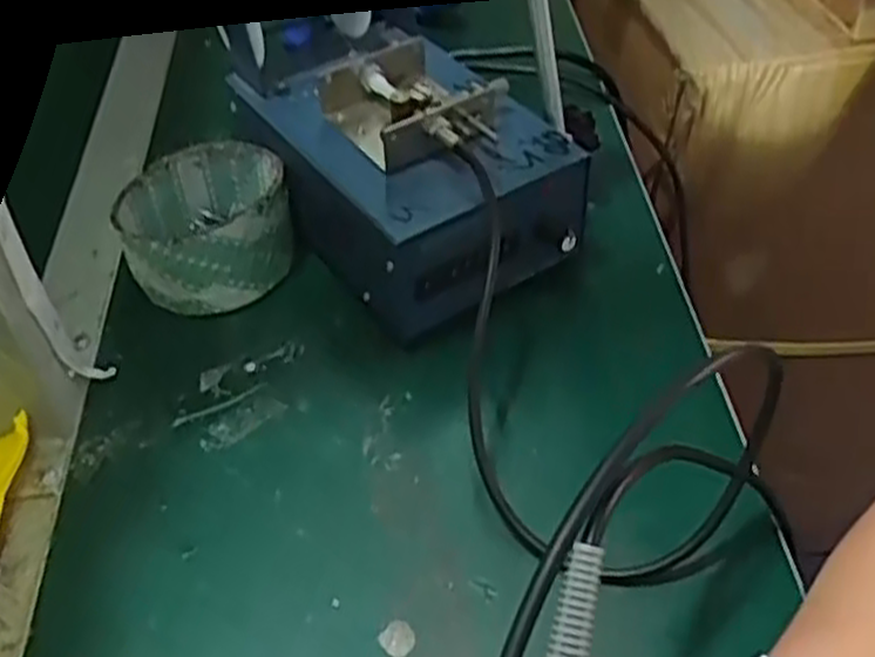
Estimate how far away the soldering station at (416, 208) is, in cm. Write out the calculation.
Opposite edges: (235, 27), (501, 291)
Actual size ≈ 20.0 cm
Size in the image = √((501 - 235)² + (291 - 27)²) = 375 px
Focal length ≈ 920 px
Depth = focal length × actual size / size in the image = 920 × 20.0 / 375 = 49.1 cm
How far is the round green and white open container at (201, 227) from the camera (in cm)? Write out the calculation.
Opposite edges: (112, 227), (292, 228)
Actual size ≈ 9.5 cm
Size in the image = √((292 - 112)² + (228 - 227)²) = 180 px
Depth = focal length × actual size / size in the image = 920 × 9.5 / 180 = 48.6 cm
